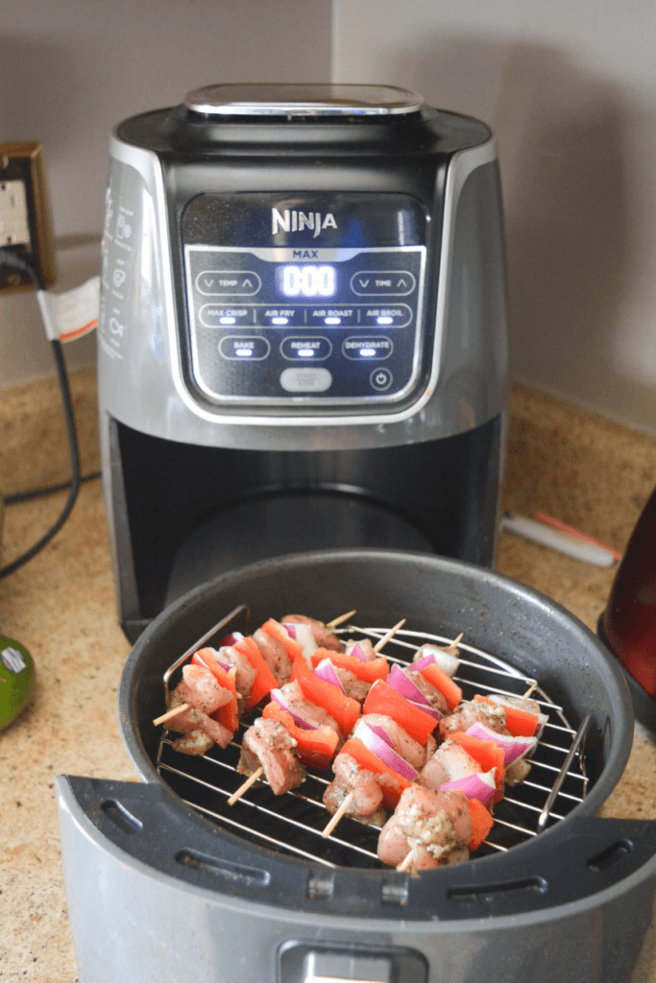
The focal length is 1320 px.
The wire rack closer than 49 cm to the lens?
No.
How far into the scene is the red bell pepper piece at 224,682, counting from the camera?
Depth: 69.7 cm.
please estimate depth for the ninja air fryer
Somewhere near 74.1 cm.
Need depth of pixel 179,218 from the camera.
Looks like 72.1 cm.
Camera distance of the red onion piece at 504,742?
Depth: 68.4 cm.
